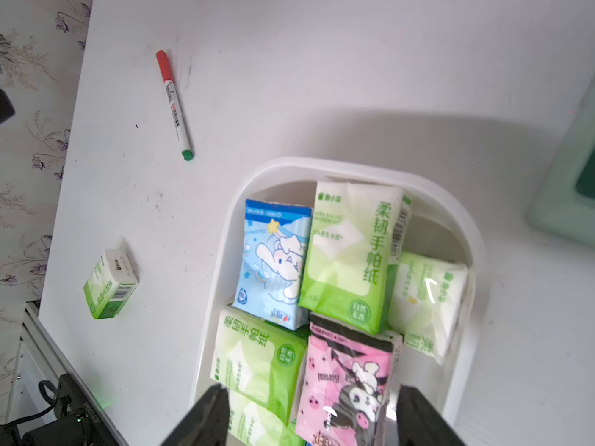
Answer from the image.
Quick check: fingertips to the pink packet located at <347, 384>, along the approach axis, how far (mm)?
roughly 43 millimeters
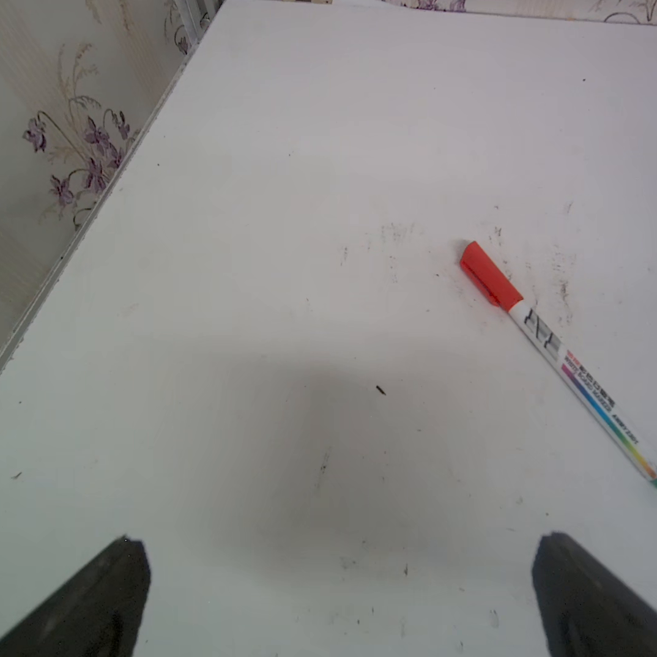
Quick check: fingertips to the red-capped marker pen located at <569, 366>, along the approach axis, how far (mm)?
roughly 108 millimeters
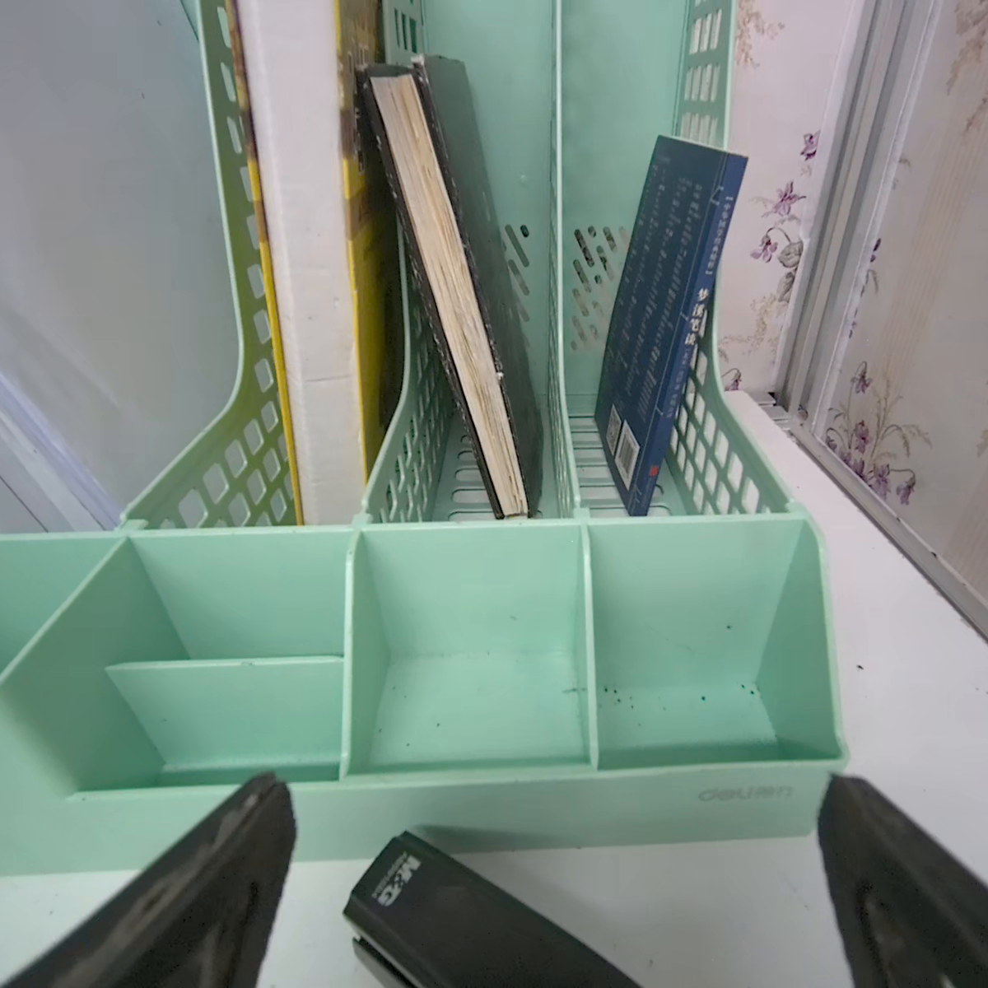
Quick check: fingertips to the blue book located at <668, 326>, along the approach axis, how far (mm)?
roughly 253 millimeters
